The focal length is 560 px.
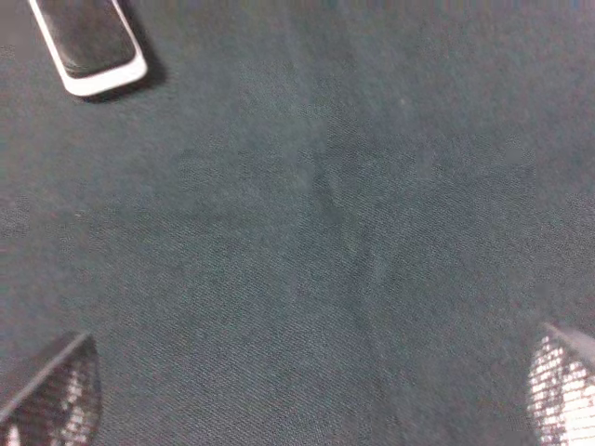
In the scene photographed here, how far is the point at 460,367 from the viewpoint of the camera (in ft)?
1.14

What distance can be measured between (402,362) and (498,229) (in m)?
0.12

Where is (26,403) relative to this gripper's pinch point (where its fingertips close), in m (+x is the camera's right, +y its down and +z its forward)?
(-0.049, -0.002, -0.027)

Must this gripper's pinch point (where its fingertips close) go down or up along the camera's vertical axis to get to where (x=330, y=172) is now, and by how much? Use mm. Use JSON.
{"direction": "up", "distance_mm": 70}

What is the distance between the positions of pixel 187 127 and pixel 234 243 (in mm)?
100

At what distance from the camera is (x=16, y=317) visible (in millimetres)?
348

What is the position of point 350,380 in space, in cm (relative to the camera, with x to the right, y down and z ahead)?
(3.4, 9.3, 34.1)

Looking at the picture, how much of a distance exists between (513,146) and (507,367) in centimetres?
16.4

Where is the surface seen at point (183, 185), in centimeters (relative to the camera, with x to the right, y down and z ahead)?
(-7.8, -2.9, 39.2)

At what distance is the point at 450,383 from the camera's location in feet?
1.12

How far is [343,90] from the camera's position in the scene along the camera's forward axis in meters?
0.43

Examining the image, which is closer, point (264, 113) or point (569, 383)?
point (569, 383)

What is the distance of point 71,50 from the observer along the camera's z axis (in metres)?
0.41

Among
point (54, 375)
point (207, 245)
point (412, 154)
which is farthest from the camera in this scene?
point (412, 154)

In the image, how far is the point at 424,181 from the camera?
401 mm

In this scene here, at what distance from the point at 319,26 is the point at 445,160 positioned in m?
0.15

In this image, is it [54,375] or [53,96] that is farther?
[53,96]

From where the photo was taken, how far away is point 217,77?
1.419ft

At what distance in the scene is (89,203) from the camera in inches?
15.08

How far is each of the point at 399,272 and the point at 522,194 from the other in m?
0.11

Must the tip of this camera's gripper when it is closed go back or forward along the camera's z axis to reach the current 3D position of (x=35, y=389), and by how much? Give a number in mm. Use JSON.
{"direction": "back", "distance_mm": 24}

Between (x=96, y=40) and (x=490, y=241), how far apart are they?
1.032 ft

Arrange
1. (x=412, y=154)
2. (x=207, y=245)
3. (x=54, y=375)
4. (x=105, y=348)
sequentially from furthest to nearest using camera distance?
(x=412, y=154) > (x=207, y=245) > (x=105, y=348) > (x=54, y=375)

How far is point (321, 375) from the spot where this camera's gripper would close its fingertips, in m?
0.23

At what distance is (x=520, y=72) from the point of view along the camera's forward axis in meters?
0.45

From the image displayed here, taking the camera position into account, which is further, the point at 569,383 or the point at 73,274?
the point at 73,274

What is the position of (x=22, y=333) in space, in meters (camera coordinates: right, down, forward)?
(-0.166, 0.064, 0.344)
